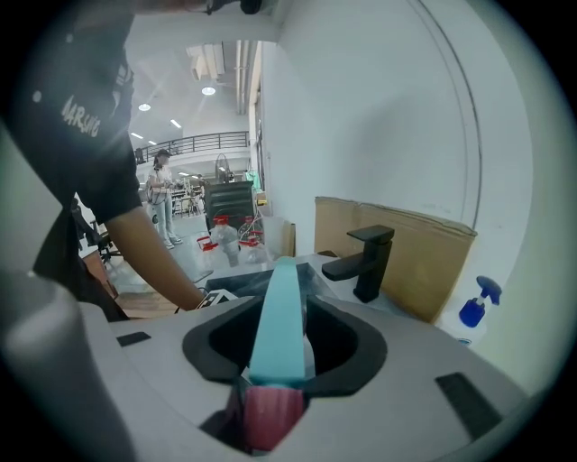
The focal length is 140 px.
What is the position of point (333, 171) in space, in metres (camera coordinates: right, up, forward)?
(0.199, 0.245, 0.545)

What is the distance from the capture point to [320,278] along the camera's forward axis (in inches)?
15.56

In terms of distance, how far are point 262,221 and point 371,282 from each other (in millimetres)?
1133

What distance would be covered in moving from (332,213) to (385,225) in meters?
0.266

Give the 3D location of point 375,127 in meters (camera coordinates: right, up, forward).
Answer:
(0.258, 0.294, 0.301)

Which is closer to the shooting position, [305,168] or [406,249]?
[406,249]

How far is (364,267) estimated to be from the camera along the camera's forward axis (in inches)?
9.37

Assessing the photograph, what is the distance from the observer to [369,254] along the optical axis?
0.257 m

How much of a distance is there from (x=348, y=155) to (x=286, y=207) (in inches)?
36.57

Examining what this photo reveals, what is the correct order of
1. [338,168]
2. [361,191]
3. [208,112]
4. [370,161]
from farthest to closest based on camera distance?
[208,112] → [338,168] → [361,191] → [370,161]

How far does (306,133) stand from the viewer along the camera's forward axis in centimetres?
72.1

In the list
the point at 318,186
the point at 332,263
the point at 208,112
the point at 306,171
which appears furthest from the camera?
the point at 208,112

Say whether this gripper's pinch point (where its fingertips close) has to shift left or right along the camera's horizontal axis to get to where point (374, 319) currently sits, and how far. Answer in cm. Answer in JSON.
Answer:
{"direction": "right", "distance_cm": 5.5}

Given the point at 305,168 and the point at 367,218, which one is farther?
the point at 305,168

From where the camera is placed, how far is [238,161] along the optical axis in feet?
18.312

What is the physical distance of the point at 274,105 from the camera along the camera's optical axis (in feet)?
4.122

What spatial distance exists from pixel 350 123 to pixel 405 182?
0.299 meters

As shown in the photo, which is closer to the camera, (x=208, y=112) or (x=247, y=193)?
(x=247, y=193)

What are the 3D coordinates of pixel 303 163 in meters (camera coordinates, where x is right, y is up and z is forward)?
(0.106, 0.416, 0.821)

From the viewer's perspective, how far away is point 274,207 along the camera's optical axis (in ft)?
6.295

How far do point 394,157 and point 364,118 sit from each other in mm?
173

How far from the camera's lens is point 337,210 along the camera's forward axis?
52.6 centimetres

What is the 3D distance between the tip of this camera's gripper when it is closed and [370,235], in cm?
20.4

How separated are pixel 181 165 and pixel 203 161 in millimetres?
1004

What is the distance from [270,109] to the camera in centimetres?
142.3

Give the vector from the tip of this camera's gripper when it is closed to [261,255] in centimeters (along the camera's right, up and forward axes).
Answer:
(-18.4, -14.7, 88.1)

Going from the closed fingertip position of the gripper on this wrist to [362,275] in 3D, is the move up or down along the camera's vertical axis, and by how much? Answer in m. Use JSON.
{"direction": "down", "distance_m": 0.056}
